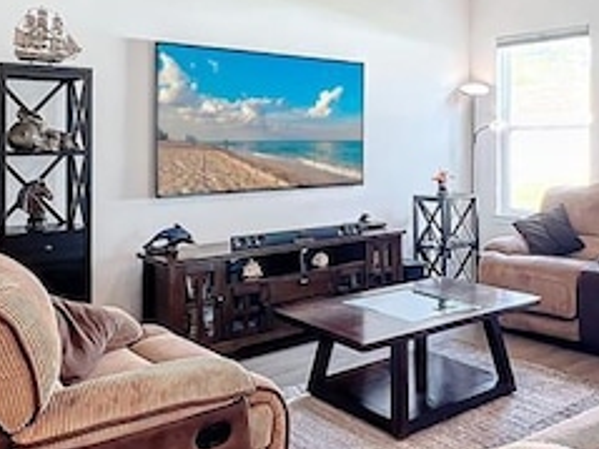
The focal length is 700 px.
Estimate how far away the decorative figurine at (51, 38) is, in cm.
360.2
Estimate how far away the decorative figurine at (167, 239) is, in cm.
420.5
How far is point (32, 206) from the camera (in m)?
3.572
